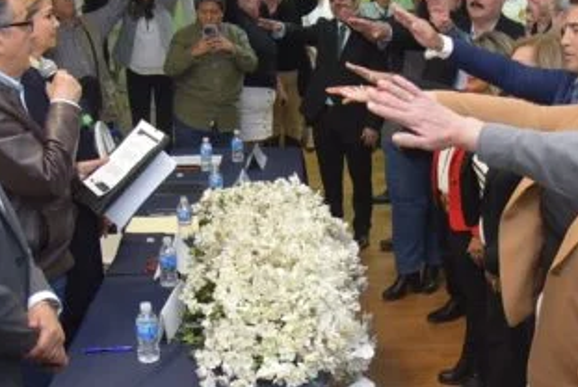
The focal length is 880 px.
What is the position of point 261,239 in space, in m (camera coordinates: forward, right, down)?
(2.52, -0.08, 0.13)

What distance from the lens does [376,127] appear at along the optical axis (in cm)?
530

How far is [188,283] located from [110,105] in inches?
171

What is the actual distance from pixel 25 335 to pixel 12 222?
0.29m

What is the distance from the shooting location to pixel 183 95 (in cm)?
556

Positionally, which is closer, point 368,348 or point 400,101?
point 400,101

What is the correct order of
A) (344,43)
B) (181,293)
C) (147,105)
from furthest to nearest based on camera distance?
1. (147,105)
2. (344,43)
3. (181,293)

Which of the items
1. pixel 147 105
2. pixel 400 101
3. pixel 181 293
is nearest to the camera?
pixel 400 101

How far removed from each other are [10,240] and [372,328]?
246 cm

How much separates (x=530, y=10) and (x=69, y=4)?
2861 mm

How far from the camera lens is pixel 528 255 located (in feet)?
7.82

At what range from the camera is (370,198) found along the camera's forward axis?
5.55 metres

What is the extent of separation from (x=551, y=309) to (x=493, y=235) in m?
0.77

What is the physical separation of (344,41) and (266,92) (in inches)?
27.5

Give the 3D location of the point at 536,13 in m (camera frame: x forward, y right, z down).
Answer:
(4.18, 1.18, -0.85)

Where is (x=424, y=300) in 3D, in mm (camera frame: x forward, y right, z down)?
(4845, 757, 596)

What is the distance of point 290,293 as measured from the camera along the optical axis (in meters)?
2.29

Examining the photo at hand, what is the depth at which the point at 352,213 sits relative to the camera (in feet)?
20.1

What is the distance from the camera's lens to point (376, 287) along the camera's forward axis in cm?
505

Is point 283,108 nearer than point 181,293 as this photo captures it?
No

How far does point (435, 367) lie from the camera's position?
13.2ft

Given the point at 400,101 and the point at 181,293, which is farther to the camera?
the point at 181,293

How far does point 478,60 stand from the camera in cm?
287
